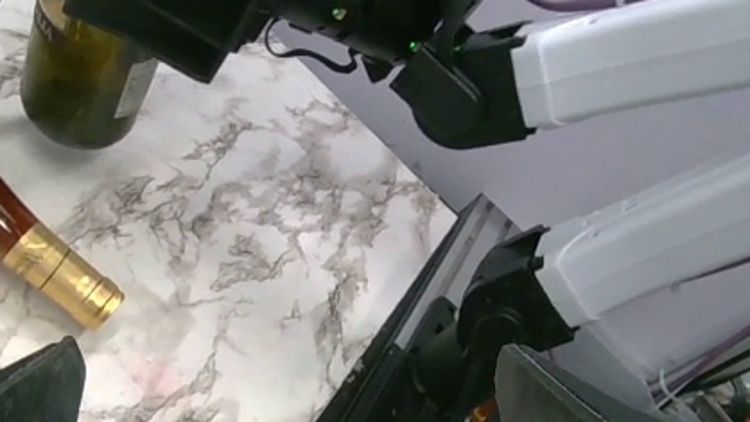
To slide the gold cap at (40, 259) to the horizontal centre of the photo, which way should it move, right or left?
right
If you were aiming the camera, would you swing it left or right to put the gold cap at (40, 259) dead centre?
left
